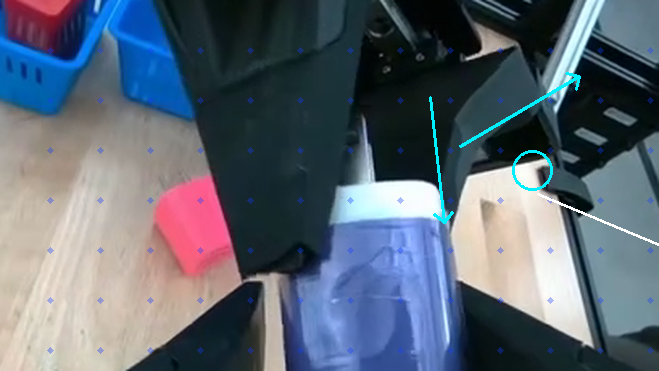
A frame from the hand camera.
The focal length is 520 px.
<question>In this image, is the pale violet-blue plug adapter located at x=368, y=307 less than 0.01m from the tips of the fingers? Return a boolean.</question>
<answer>False</answer>
